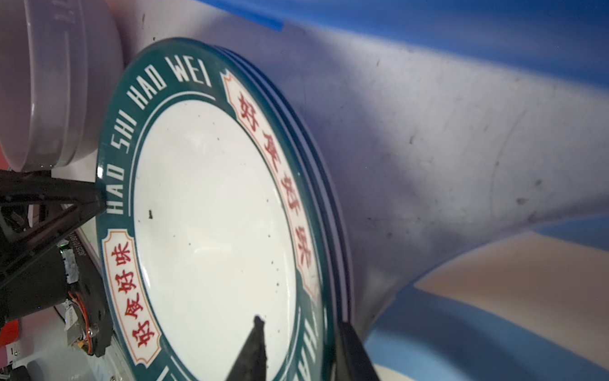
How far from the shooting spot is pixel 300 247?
0.100 meters

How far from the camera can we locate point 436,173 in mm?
104

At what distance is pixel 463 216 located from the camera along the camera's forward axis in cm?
10.2

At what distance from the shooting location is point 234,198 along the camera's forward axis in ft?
0.462

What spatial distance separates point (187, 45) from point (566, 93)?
125 millimetres

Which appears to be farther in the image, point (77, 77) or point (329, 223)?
point (77, 77)

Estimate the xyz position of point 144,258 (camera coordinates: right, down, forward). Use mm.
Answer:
(-108, 42, 210)

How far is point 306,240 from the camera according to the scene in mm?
97

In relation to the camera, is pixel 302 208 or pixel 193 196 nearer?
pixel 302 208

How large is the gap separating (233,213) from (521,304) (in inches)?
4.36

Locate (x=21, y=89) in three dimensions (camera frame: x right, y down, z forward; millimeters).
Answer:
(-261, -88, 272)

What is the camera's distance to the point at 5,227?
7.47 inches

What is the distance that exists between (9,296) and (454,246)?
1.313 feet

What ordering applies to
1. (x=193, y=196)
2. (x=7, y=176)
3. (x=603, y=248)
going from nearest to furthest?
(x=603, y=248)
(x=193, y=196)
(x=7, y=176)

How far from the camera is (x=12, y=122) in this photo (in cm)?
26.3

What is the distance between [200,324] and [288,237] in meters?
0.091

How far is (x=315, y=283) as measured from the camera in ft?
0.317

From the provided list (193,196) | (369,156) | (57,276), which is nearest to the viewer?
(369,156)

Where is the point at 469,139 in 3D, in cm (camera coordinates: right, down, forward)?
(5.2, -1.5, 9.6)

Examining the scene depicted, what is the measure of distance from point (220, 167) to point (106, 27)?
6.08 inches

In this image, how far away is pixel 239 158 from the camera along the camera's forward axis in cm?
13.2

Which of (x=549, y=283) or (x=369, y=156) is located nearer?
(x=549, y=283)

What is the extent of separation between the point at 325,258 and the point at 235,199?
0.205 ft
